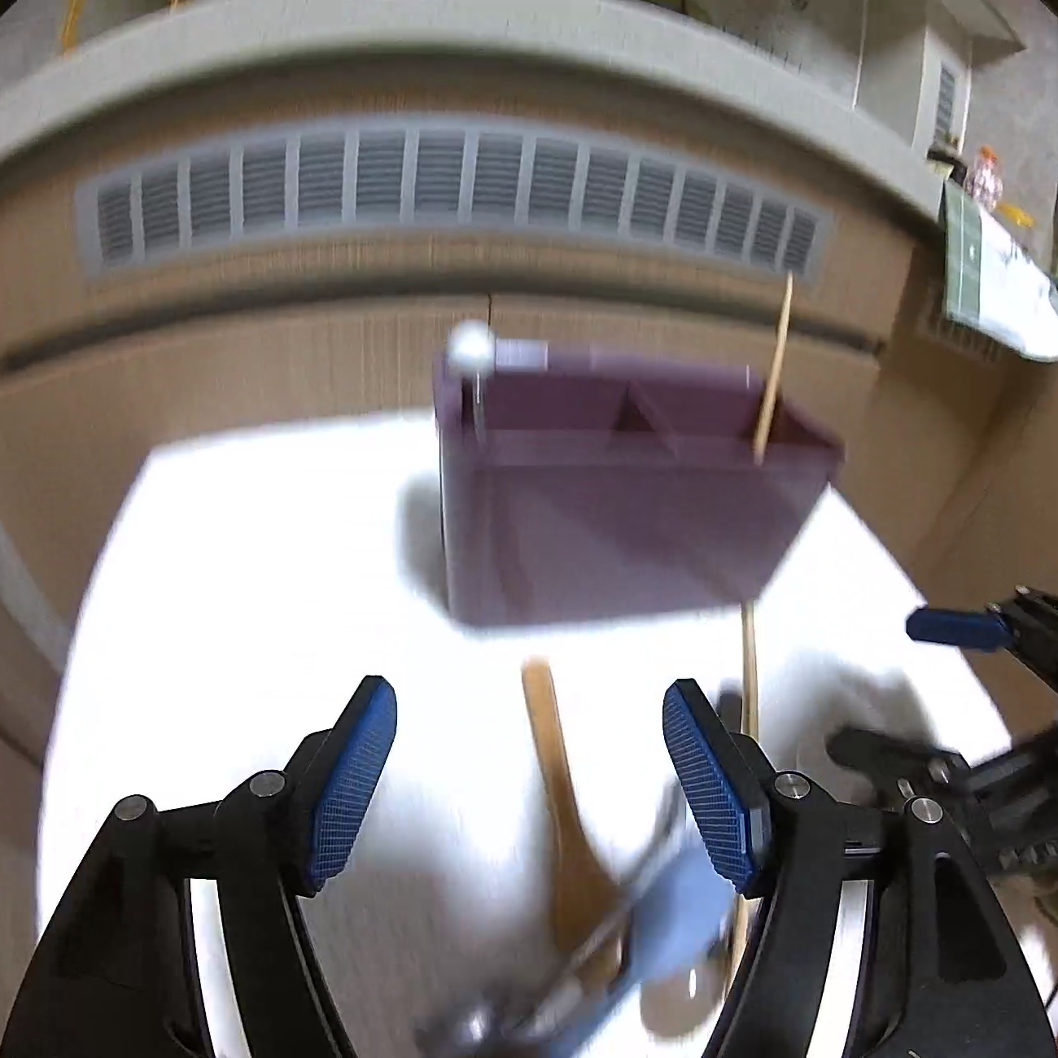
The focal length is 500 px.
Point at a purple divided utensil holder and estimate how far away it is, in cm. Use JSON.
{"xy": [604, 483], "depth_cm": 18.5}
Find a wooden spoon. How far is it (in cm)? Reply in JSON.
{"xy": [586, 894], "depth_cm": 14.8}
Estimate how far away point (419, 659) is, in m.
0.220
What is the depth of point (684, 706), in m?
0.102
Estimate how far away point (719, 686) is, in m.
0.226
